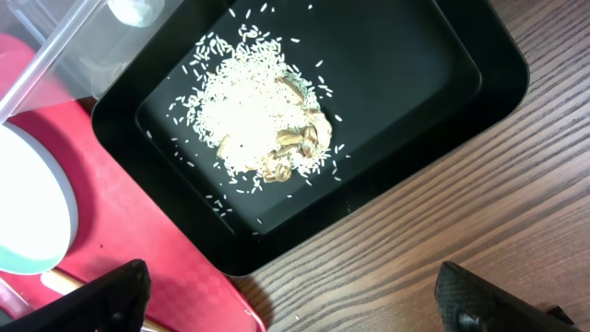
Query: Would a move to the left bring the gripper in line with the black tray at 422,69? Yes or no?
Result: no
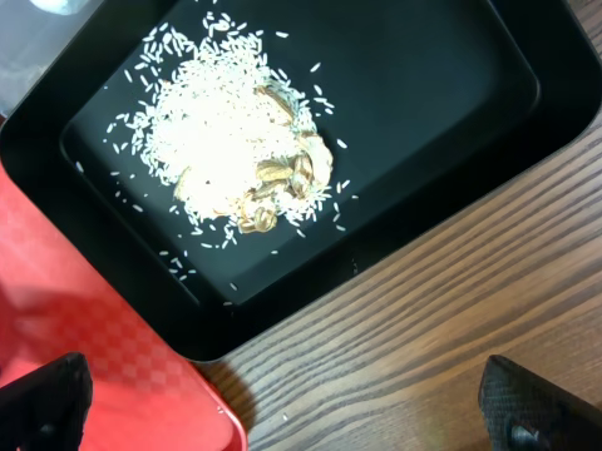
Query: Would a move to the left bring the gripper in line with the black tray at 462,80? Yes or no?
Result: no
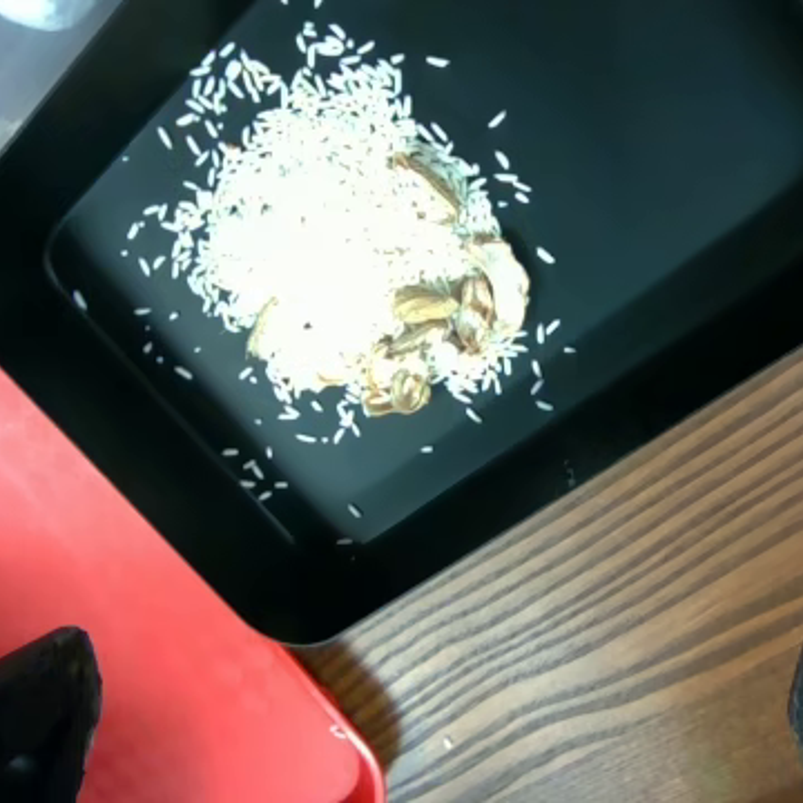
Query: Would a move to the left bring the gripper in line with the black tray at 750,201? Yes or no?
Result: no
